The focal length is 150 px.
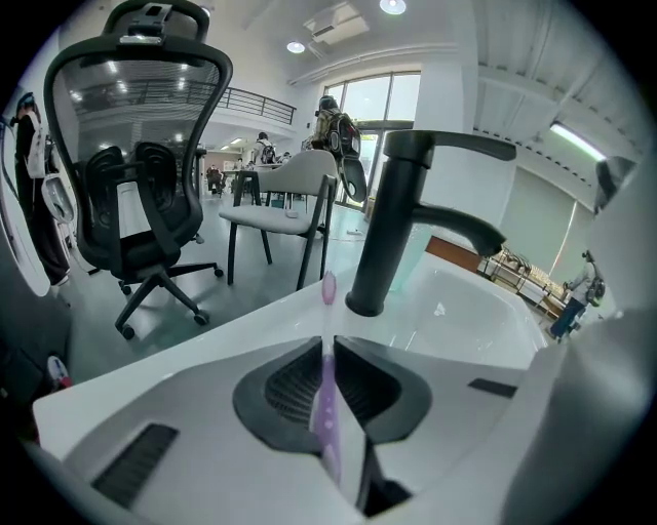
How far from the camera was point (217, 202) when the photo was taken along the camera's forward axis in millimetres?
3137

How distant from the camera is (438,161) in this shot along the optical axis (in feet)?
6.585

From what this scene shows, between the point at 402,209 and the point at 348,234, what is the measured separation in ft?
6.961

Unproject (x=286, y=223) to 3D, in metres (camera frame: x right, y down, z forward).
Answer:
(-0.144, -0.138, 0.535)

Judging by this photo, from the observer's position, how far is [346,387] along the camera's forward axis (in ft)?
0.271

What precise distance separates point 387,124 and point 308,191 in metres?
4.219

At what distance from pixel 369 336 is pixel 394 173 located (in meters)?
0.152

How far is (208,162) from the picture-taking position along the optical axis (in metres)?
3.487

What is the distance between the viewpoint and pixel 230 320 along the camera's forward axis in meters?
0.613

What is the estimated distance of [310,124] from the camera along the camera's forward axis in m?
4.100

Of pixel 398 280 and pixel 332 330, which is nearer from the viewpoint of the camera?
pixel 332 330

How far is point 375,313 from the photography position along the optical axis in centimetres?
16.8

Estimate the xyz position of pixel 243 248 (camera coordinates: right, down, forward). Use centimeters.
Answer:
(-72.2, -11.1, 124.8)

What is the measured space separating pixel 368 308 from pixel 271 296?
75.2 centimetres

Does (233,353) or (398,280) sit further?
(398,280)

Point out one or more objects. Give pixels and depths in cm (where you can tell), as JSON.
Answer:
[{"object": "matte black metal faucet", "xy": [395, 220], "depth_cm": 12.5}, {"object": "black mesh office chair", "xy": [145, 200]}, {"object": "slim lilac plastic toothbrush", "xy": [326, 405]}]

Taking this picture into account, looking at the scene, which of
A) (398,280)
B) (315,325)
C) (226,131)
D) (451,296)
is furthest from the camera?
(226,131)

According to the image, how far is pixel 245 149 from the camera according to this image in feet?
13.251
